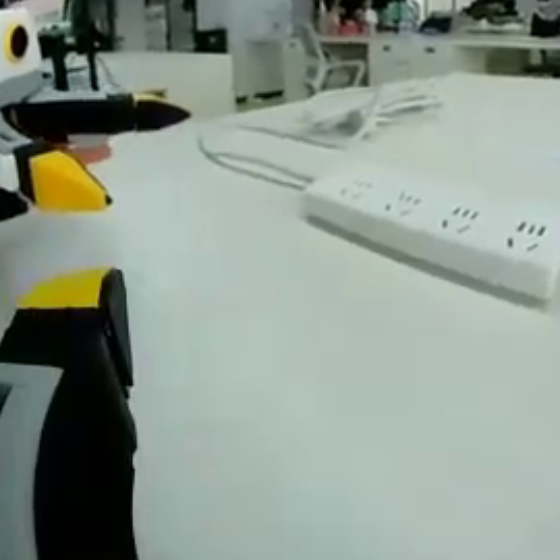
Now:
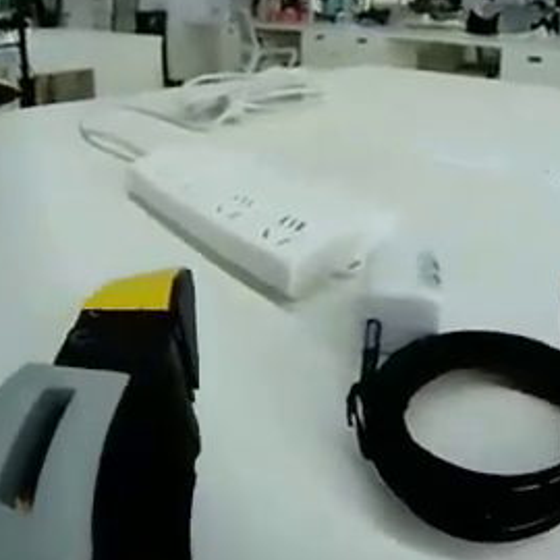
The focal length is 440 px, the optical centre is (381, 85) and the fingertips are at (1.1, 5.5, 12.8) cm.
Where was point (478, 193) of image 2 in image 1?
out of view
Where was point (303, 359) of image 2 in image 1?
out of view
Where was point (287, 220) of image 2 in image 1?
[525, 227]
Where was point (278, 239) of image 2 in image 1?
[526, 246]
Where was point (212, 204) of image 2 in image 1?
[436, 220]
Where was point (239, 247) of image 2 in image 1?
[478, 260]
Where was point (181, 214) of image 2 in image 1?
[396, 235]
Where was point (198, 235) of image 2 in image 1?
[416, 253]
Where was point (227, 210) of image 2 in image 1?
[453, 225]
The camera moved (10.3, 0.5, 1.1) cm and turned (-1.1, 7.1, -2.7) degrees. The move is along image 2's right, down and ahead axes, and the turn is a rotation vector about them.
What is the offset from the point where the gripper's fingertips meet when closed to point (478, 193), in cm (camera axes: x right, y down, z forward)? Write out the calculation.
Match in image 1: out of view, so can't triangulate
Depth ≈ 35.5 cm
Right of the camera ≈ 8.1 cm
Down from the camera ≈ 9.1 cm
From the fingertips = (right, down, depth) − fingertips = (8.1, 9.1, 35.5) − (1.1, 5.5, 12.8) = (7.0, 3.6, 22.7) cm
Between the fingers? no
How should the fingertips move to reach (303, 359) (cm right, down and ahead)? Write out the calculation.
Match in image 1: out of view, so can't triangulate
Depth ≈ 16.3 cm
Right of the camera ≈ -3.4 cm
Down from the camera ≈ 12.0 cm
From the fingertips = (right, down, depth) − fingertips = (-3.4, 12.0, 16.3) − (1.1, 5.5, 12.8) = (-4.5, 6.5, 3.5) cm
Between the fingers? no
